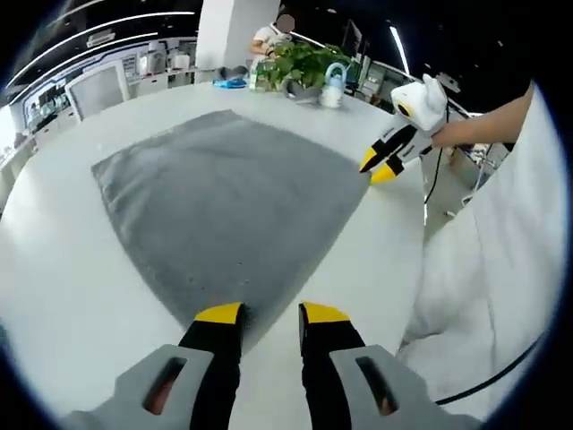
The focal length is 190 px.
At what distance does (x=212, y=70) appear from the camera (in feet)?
7.83

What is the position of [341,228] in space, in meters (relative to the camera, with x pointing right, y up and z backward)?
(0.068, -0.012, -0.199)

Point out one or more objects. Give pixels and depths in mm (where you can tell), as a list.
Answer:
- round white table [54, 269]
- grey rectangular terry towel [220, 198]: 199 mm

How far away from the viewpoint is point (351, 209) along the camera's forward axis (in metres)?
0.23

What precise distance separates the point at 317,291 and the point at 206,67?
3.96 meters

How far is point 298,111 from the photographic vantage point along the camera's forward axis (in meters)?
0.53

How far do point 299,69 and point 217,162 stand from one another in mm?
635

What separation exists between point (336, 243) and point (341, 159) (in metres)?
0.20

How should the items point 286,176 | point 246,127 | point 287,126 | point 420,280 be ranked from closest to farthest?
point 420,280 < point 286,176 < point 246,127 < point 287,126

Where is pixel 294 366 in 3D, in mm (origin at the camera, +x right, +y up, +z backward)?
(10, -102, -101)

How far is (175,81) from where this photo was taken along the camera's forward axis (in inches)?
108.67

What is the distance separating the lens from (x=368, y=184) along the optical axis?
27.9 centimetres

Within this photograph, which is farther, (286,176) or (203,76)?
(203,76)

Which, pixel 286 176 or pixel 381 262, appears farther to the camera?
pixel 286 176

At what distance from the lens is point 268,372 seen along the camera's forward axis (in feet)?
0.32

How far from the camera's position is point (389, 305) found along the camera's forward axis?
142 millimetres

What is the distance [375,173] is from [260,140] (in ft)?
0.66

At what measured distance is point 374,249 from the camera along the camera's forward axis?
0.19 metres
